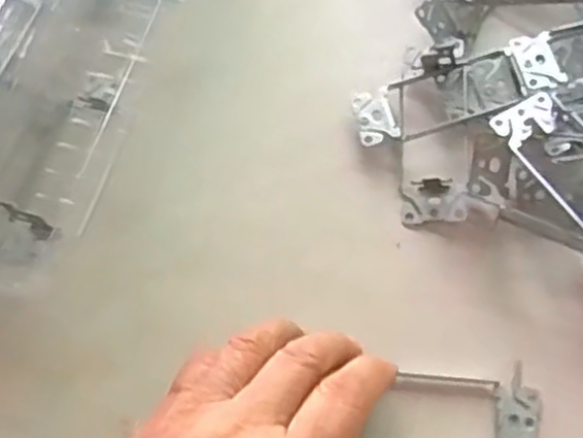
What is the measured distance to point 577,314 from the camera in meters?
0.35

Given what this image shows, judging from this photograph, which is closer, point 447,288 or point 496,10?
point 447,288

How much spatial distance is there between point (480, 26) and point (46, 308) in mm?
281

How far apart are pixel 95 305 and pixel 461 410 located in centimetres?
18.2

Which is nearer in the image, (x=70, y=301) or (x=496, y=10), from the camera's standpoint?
(x=70, y=301)

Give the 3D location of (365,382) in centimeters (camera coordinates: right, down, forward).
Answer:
(3.0, 6.6, 29.9)

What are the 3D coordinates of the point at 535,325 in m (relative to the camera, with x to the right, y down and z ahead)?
(0.117, 0.051, 0.354)

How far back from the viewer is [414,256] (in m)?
0.37

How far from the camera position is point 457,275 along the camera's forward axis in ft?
1.21

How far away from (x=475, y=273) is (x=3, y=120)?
0.24 meters

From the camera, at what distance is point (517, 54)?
38.5cm

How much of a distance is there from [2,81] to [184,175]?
9.6 centimetres

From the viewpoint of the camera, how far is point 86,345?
0.36m

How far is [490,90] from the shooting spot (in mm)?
391

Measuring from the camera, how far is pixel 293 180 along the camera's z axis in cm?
39.3

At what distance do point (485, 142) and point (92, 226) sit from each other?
0.20 metres

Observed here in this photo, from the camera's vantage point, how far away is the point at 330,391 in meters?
0.29

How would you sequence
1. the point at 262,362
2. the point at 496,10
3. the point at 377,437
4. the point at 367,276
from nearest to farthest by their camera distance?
the point at 262,362 → the point at 377,437 → the point at 367,276 → the point at 496,10

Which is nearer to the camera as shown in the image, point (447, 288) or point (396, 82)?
point (447, 288)

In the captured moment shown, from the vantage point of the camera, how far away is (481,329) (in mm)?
356

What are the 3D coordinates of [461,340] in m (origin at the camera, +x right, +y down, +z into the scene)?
(0.082, 0.058, 0.355)

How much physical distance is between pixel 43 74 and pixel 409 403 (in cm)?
23.9

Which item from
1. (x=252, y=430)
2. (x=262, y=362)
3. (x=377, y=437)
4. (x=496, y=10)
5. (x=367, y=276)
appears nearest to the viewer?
(x=252, y=430)
